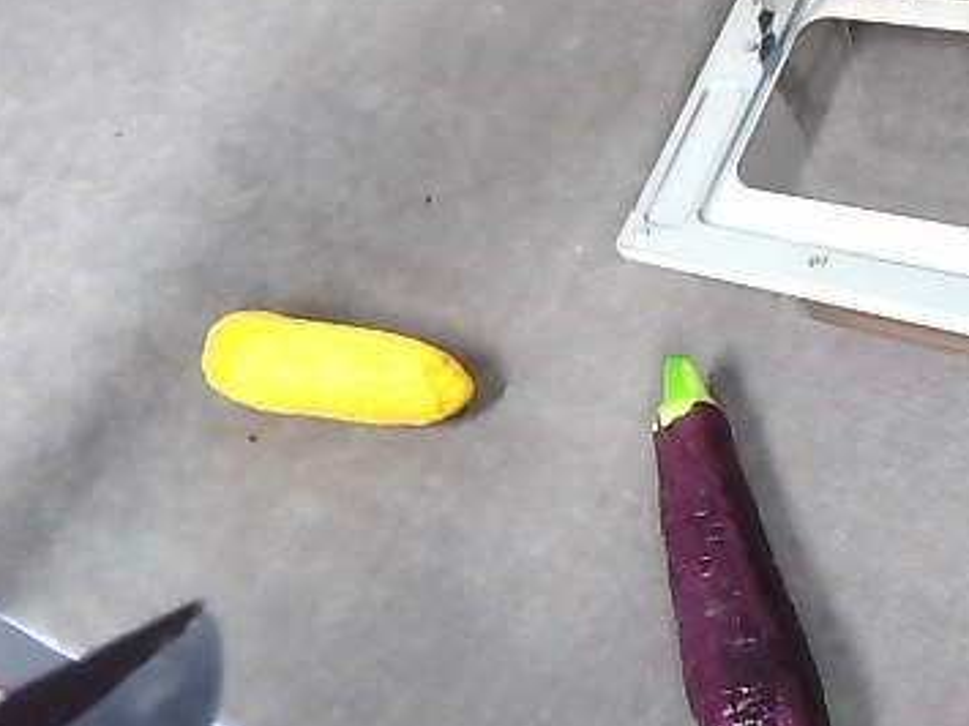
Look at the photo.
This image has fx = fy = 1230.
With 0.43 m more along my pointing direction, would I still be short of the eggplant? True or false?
False.
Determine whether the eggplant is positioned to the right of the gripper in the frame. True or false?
True.
